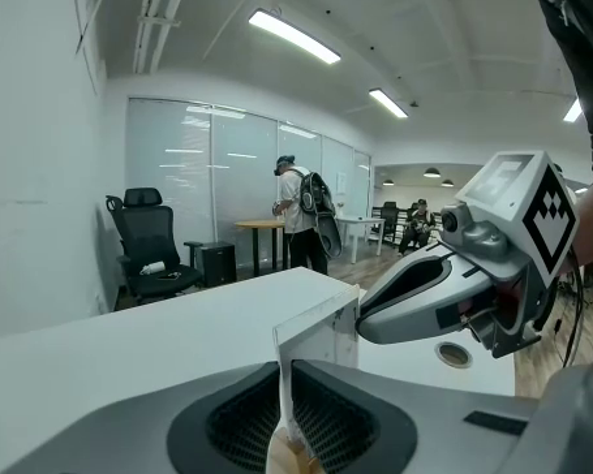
Q1. What's the depth of point [271, 238] in this frame?
A1. I'd estimate 10.1 feet.

Q2. Tell me how far it is between point [349, 151] and point [134, 185].
A2. Looks like 13.7 feet.

Q3. Does point [244, 311] appear deeper in the image than point [349, 151]?
A3. No

Q4. What's the z-distance of point [241, 248] from the camera?
A4. That's 9.4 feet.

Q5. Work out how much farther point [411, 120] lies from the camera than point [233, 102] does.
A5. 5.8 feet farther.

Q6. Point [134, 185] — depth?
A6. 6.1 feet from the camera.

